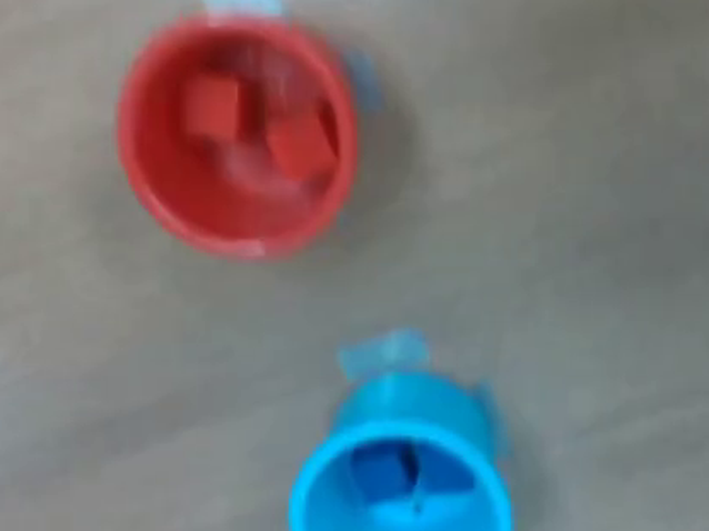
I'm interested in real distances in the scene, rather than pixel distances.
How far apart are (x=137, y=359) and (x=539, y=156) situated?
0.23m

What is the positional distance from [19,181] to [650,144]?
29.6cm

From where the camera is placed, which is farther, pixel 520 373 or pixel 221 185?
pixel 520 373

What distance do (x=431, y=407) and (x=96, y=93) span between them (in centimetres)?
21.2

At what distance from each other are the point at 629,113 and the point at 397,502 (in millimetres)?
229

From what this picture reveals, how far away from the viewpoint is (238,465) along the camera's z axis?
549 mm

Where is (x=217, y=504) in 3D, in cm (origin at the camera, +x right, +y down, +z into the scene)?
(-7.2, 12.7, 55.8)

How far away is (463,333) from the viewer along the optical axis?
50.8 cm

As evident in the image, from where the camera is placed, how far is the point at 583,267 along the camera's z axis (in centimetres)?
48.9

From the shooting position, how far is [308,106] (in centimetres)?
47.2

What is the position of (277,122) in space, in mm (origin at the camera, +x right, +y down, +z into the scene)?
(-35, -65, 476)

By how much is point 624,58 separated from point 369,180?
0.13m

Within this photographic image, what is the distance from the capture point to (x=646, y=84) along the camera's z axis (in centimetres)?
45.7

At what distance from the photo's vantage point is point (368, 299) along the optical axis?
1.666ft

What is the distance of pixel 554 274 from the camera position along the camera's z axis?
492 millimetres

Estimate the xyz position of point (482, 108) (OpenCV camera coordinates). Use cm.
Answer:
(5.8, -7.1, 46.9)

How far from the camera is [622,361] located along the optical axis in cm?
50.3

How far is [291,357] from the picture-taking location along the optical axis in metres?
0.52

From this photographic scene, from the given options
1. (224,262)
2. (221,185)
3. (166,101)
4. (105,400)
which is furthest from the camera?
(105,400)

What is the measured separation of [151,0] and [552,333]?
242mm

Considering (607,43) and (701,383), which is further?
(701,383)

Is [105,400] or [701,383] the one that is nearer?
[701,383]

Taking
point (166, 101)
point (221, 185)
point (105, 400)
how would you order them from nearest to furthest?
point (166, 101) → point (221, 185) → point (105, 400)
